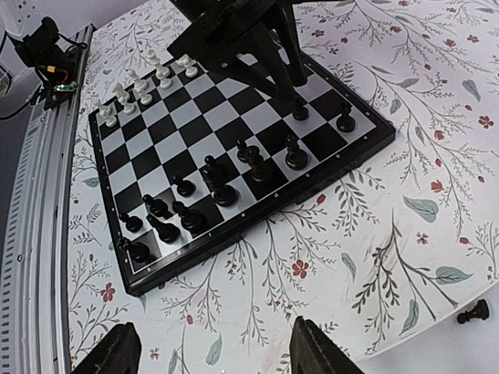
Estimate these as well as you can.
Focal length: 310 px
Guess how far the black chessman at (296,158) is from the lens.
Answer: About 255 mm
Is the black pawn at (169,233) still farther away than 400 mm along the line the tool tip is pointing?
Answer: No
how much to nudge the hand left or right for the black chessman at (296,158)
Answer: Right by 74 mm
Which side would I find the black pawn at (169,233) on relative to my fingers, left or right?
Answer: Left
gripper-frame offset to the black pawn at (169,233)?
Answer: Left by 35 mm, down by 69 mm and forward by 159 mm
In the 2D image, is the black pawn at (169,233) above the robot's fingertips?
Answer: Yes
